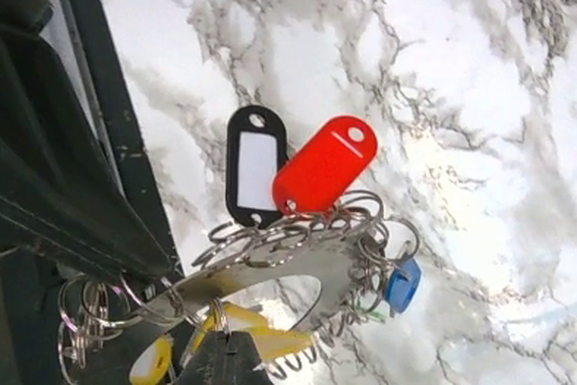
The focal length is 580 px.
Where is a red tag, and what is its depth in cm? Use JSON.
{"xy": [341, 148], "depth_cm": 20.0}
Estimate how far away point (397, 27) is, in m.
0.41
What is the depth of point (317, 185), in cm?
19.6
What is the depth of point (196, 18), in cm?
48.1
